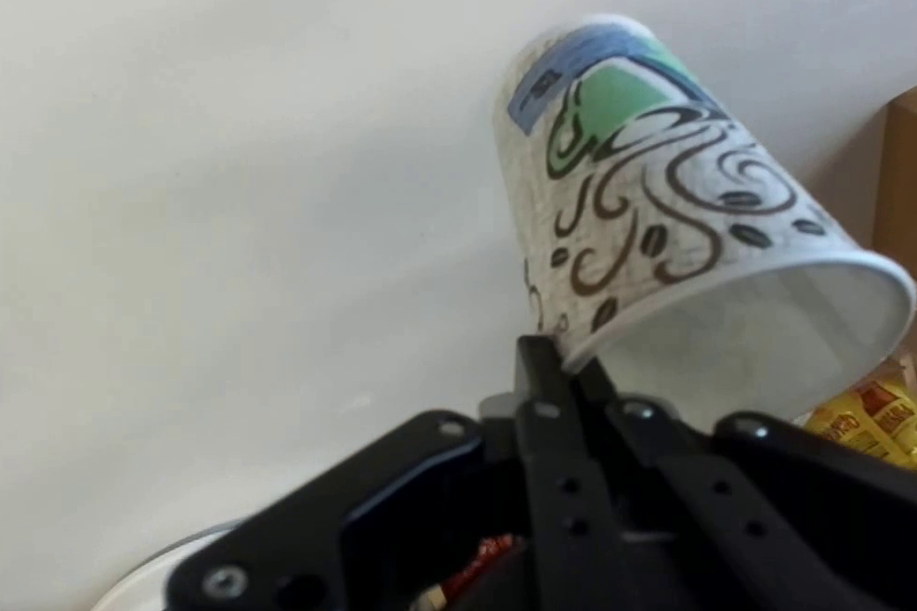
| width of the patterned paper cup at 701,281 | 6.4 cm |
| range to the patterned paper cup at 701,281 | 12.7 cm |
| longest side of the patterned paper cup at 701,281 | 12.2 cm |
